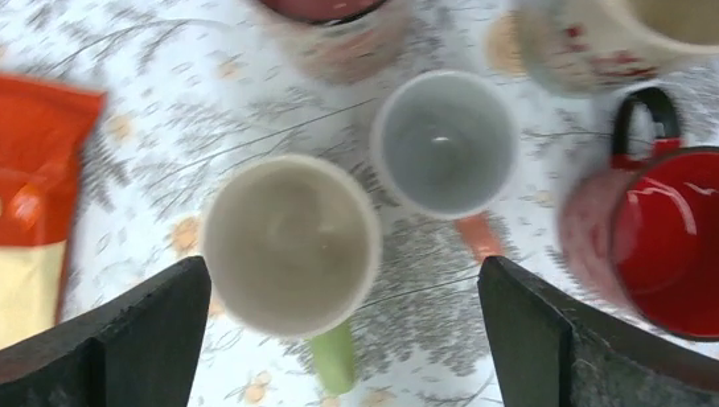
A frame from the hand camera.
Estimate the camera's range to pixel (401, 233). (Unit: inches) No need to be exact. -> 14 in.
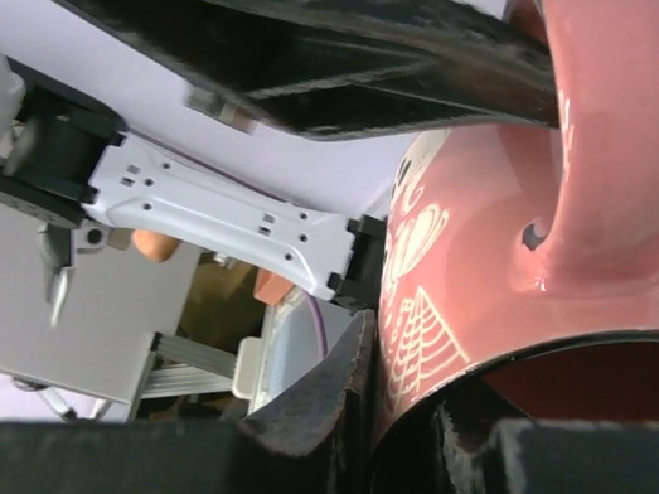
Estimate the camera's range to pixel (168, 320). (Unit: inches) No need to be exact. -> 85 in.
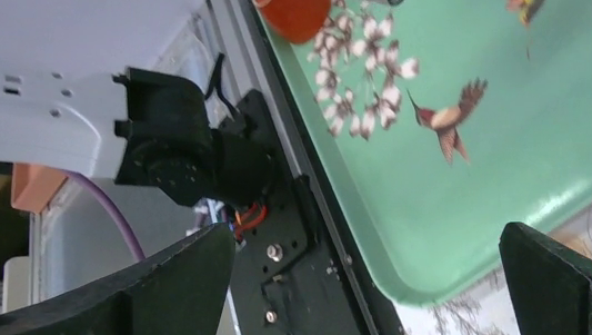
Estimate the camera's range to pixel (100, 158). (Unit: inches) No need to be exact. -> 14 in.
